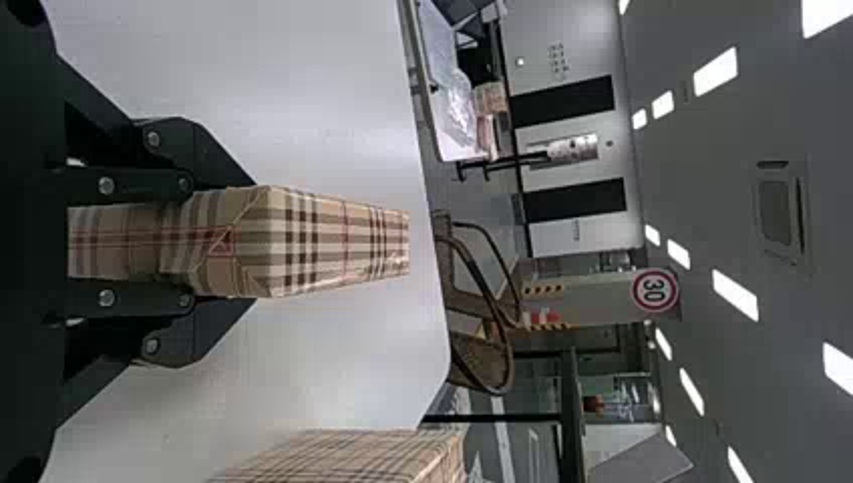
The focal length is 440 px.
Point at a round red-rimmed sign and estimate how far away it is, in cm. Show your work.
Pixel: (656, 290)
Opposite edges: (632, 291), (678, 291)
Size in the image = 678 − 632 = 46 px
Real size ≈ 44.6 cm
Distance = focal length × real size ÷ size in the image = 440 × 44.6 ÷ 46 = 426.6 cm
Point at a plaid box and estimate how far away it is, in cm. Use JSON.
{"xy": [330, 457], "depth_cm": 22.9}
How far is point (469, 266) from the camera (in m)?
1.665
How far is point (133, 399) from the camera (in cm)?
19.0
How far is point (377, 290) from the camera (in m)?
0.430
